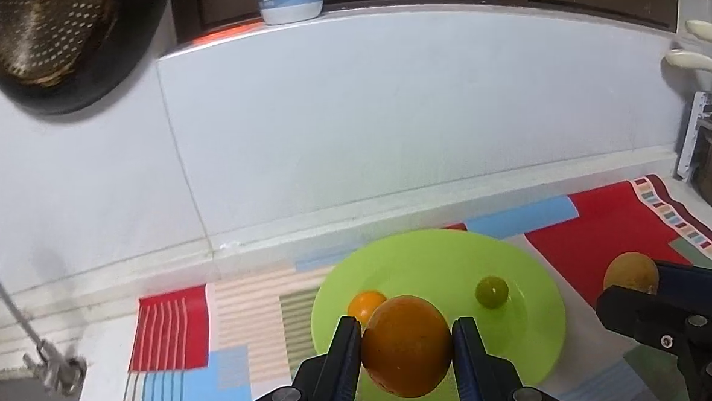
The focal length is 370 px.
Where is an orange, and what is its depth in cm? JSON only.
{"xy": [405, 347], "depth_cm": 10.8}
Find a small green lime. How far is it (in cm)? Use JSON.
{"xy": [492, 290], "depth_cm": 31.7}
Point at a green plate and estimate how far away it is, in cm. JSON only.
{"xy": [438, 266], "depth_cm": 36.9}
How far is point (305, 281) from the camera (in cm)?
36.0
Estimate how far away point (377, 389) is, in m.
0.250
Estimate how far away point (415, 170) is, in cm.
38.6
